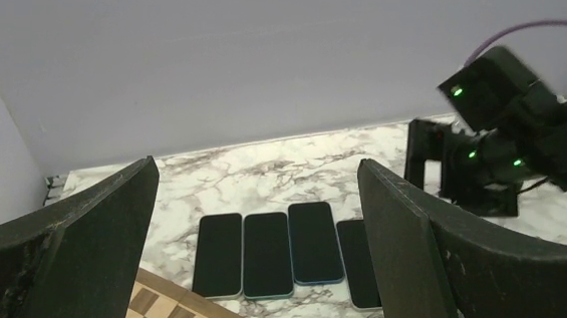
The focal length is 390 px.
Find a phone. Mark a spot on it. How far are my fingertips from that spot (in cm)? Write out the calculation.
Where the fingertips would meet: at (256, 169), depth ≈ 14.9 cm
Phone: at (316, 260), depth ≈ 56.8 cm
Forward = object depth - fingertip depth = 56.8 - 14.9 = 41.9 cm
Right of the fingertips ≈ 6.9 cm
Down from the fingertips ≈ 18.4 cm
Distance = √(forward² + right² + down²) = √(41.9² + 6.9² + 18.4²) = 46.3 cm
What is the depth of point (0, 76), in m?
0.657
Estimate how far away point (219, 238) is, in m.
0.609
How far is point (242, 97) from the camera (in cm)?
76.4
